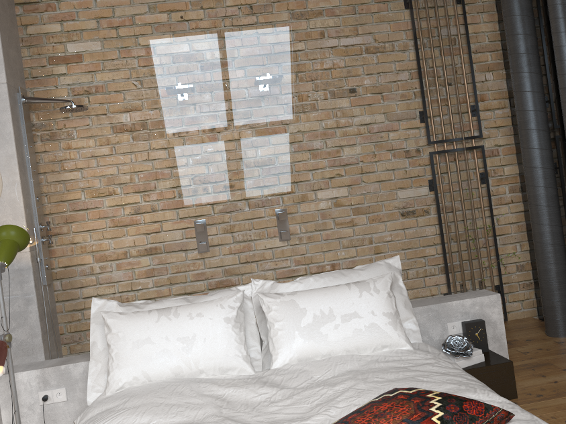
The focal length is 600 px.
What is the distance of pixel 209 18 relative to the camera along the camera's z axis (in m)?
3.49

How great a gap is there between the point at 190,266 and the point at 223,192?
474mm

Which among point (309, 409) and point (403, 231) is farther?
point (403, 231)

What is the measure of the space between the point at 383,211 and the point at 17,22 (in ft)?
7.79

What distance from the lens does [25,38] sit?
11.1 feet

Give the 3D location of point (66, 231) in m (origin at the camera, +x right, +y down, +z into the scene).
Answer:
(-1.23, 0.11, 3.41)

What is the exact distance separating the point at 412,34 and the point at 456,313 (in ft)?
5.59

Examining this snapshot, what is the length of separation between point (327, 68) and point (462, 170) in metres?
1.04

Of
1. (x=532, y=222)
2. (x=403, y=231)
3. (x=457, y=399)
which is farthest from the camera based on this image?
(x=532, y=222)

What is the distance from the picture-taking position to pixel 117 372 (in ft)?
9.27

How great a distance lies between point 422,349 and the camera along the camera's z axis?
3020 millimetres

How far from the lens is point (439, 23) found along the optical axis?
144 inches

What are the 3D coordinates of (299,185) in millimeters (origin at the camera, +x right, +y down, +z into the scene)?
(96, -159, 3550)

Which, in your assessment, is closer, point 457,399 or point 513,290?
point 457,399

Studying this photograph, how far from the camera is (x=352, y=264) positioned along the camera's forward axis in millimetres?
3587

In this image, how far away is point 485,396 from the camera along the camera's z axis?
2.20m

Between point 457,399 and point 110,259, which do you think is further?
point 110,259

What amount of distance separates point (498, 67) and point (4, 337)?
404 cm

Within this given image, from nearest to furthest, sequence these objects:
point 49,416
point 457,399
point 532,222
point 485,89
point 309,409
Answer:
point 457,399
point 309,409
point 49,416
point 532,222
point 485,89

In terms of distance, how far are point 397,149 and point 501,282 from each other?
1.78m

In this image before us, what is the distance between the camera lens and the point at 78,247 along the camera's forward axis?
3.41 m

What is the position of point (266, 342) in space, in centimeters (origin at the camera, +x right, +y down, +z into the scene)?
(-8, 68, 314)

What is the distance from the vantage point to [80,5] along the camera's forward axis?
3413 mm
